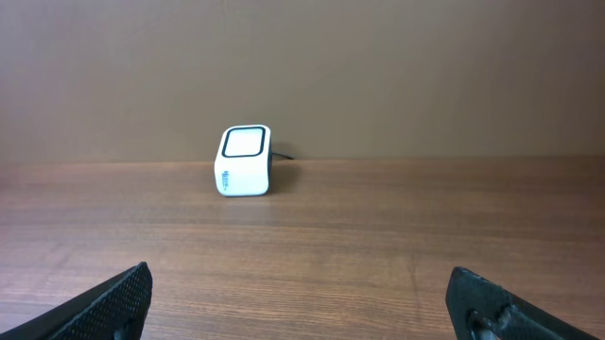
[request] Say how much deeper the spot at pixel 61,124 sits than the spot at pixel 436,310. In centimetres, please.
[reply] 38.7
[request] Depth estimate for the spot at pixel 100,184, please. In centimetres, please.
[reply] 60.3
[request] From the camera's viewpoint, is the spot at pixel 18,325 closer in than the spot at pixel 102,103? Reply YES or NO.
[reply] YES
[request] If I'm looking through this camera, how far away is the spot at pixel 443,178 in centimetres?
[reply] 52.4
